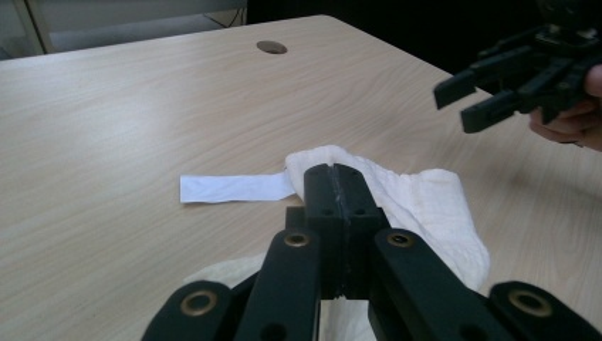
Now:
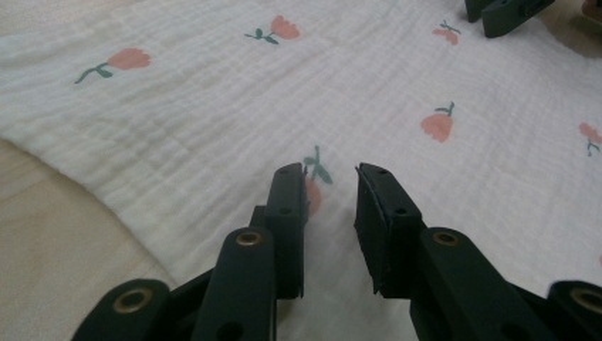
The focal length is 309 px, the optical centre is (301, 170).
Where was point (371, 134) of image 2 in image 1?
hidden
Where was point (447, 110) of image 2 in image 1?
hidden
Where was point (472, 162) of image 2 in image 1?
hidden
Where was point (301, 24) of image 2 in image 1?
hidden
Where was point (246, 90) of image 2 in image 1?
hidden
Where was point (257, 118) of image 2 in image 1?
hidden
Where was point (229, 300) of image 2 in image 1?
on the gripper
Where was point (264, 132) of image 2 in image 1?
hidden
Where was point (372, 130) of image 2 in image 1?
hidden
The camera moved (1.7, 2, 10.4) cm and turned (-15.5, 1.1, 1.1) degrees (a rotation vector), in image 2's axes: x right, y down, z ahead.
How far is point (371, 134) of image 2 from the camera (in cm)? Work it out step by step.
Match in image 1: hidden, so can't triangulate
Depth by eye ≈ 14.2 cm
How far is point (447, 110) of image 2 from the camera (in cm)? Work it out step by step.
Match in image 1: hidden, so can't triangulate
Depth by eye ≈ 16.2 cm
